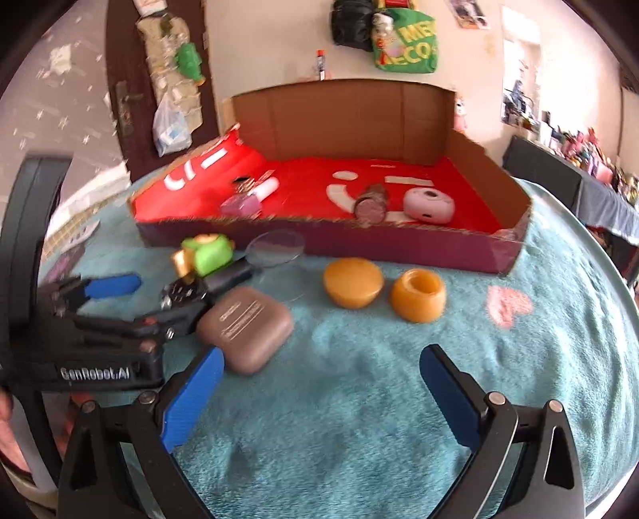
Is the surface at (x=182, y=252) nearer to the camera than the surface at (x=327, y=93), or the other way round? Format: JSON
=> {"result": "surface at (x=182, y=252)"}
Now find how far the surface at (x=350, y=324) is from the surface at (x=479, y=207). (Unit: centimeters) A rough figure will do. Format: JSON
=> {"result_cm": 18}
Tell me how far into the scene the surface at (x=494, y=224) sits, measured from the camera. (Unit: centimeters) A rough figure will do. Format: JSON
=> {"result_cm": 17}
